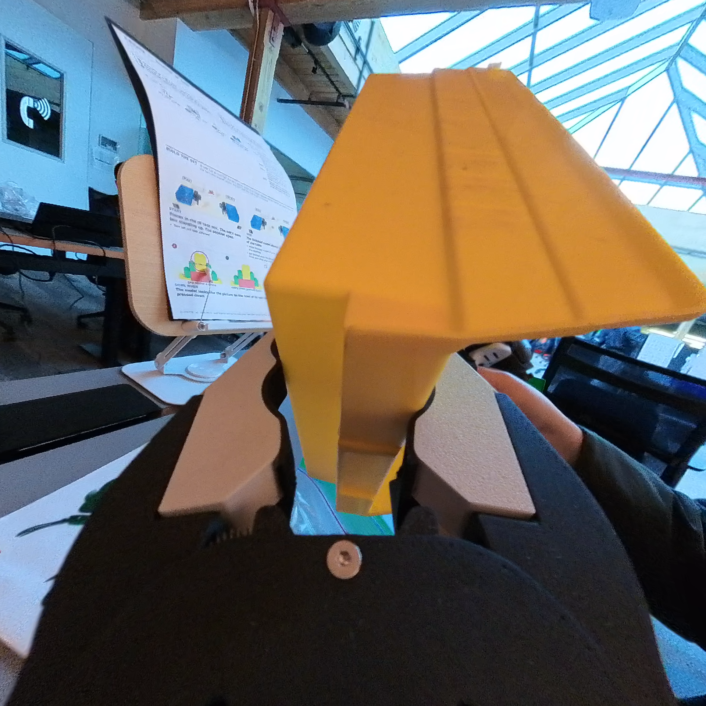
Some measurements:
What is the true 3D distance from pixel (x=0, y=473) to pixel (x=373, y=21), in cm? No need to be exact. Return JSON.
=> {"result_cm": 512}
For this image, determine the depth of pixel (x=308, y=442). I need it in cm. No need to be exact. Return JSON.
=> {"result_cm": 14}
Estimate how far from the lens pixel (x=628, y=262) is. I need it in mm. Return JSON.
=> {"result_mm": 66}
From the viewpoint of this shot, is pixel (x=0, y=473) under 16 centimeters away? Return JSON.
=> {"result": false}
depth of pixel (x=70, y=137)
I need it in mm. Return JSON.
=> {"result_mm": 3185}
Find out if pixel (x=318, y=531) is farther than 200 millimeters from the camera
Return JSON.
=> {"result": true}
